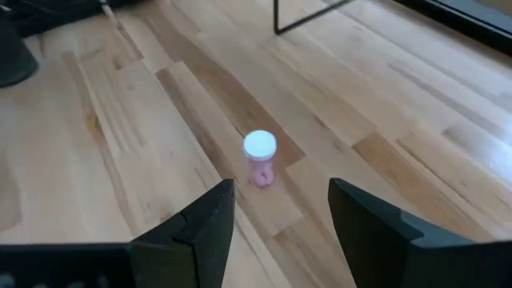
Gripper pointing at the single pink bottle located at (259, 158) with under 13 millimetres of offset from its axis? no
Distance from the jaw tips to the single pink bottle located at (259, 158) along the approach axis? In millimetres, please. The single pink bottle located at (259, 158): 94 millimetres.
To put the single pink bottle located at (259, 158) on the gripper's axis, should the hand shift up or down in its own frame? Go down.
